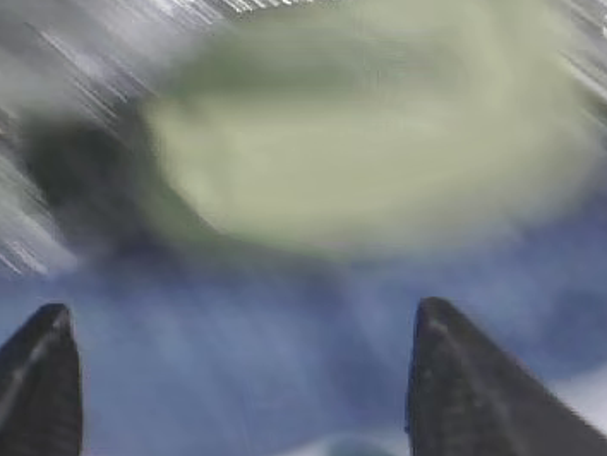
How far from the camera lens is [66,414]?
0.364ft

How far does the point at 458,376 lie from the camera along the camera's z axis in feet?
0.321

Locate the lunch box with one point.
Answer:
[379,146]

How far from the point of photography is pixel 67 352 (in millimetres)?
110

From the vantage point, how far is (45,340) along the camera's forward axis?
0.101m

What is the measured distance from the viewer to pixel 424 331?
11.0cm

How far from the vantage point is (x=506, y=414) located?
0.090 meters
